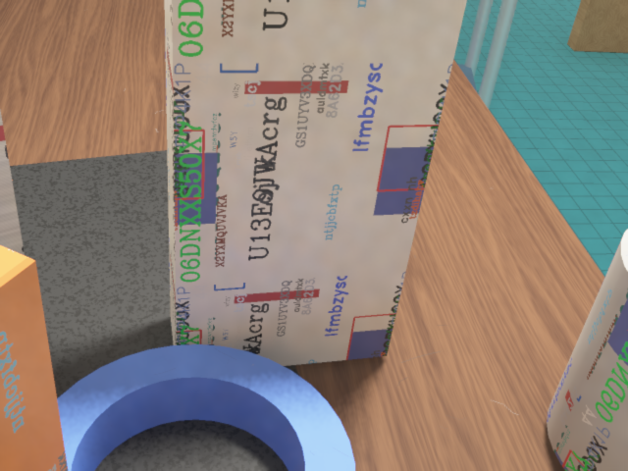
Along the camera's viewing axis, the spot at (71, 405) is 10.3 inches out.
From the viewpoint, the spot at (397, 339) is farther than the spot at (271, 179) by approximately 3.3 inches.
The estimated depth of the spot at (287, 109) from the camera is 9.6 inches.
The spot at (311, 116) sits 9.7 inches from the camera.
